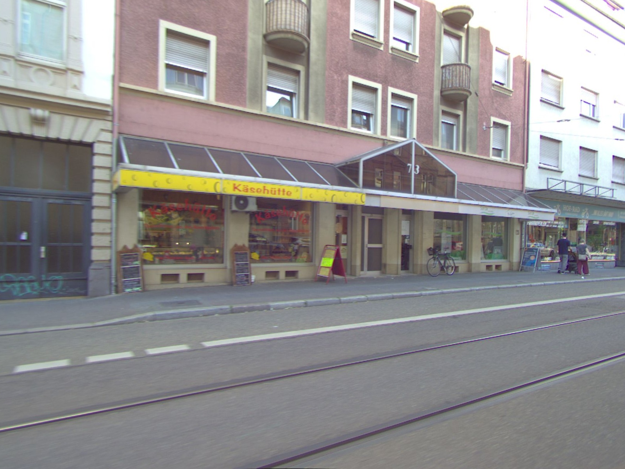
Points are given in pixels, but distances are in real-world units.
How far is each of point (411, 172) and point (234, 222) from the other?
6219 millimetres

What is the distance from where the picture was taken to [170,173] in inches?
333

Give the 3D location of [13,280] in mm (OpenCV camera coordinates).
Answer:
(-6740, 999, 8308)

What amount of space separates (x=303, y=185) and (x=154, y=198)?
16.5 ft

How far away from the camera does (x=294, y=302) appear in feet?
28.5

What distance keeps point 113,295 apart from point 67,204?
2.38m

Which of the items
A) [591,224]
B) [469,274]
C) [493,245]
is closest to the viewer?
[469,274]

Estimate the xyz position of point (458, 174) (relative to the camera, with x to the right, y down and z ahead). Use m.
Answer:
(6.07, -2.41, 16.48)

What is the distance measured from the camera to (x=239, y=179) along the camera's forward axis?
9.44 meters

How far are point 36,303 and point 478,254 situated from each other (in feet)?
55.3

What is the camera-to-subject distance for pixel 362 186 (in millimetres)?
11752

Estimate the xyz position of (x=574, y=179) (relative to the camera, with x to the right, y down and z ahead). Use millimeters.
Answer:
(14447, -2905, 22052)

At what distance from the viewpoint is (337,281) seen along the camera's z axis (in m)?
11.9

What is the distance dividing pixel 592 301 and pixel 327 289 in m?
6.50

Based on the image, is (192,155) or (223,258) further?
(223,258)

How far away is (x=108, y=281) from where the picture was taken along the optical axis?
9.12 m

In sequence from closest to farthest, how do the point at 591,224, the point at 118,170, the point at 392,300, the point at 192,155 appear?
the point at 118,170 → the point at 392,300 → the point at 192,155 → the point at 591,224

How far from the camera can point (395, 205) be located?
12552 mm

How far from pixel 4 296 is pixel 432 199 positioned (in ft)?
40.7

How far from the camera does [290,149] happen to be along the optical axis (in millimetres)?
12015

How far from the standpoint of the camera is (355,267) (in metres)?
13.7

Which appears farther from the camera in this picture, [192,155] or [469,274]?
[469,274]

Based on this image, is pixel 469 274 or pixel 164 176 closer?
pixel 164 176
